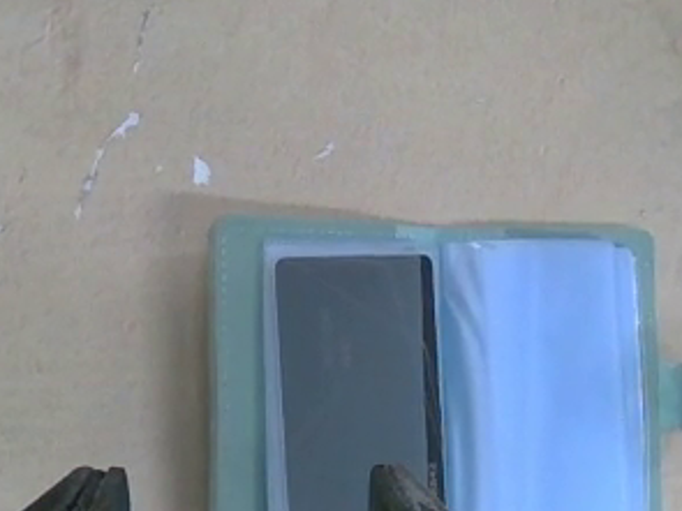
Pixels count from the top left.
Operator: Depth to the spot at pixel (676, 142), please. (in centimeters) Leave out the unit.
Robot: 33.7
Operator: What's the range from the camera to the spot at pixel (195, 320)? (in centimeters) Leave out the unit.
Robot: 24.7
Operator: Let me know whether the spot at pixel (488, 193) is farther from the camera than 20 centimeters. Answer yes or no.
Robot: yes
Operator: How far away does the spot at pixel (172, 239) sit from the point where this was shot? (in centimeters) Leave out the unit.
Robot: 24.6
